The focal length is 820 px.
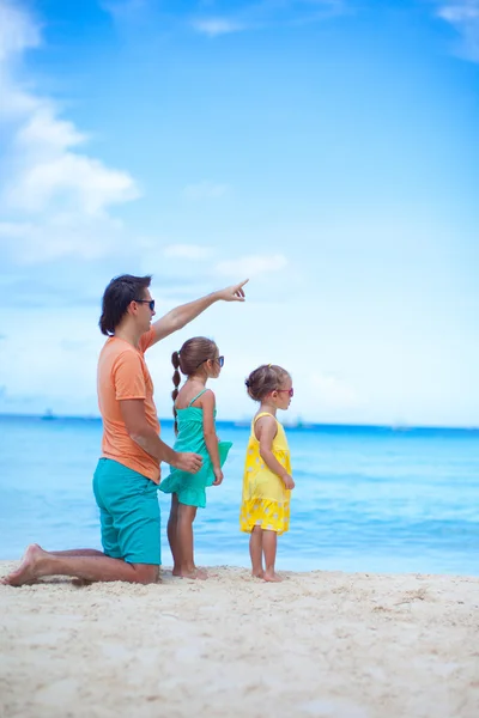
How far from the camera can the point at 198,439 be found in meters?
4.86

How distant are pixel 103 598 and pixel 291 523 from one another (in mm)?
7016

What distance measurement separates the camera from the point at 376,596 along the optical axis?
4.46 meters

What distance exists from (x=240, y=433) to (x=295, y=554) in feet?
159

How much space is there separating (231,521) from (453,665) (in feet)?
24.1

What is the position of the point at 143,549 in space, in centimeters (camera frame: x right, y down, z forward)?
(-52, 104, 445)

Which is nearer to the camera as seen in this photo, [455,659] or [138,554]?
[455,659]

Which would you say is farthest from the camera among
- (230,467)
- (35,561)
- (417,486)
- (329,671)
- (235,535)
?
(230,467)

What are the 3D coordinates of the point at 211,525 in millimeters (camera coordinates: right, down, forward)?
(-339, 2015, 9883)

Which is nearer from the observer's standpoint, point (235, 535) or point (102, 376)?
point (102, 376)

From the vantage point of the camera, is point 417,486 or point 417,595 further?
point 417,486

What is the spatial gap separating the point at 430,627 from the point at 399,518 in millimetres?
8631

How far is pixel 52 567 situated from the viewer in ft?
14.0

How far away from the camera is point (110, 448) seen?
14.8 ft

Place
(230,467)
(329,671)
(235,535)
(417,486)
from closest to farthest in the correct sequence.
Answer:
(329,671)
(235,535)
(417,486)
(230,467)

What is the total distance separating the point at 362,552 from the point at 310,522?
106 inches

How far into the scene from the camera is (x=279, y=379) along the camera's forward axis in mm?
5055

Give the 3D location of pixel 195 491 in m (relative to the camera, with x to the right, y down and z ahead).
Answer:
(-0.26, 0.77, 4.79)

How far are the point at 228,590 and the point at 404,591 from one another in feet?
3.35

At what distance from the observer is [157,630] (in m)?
3.45

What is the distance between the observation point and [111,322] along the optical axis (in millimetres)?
4680

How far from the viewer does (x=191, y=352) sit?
4.89 metres

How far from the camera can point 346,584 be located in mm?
4824
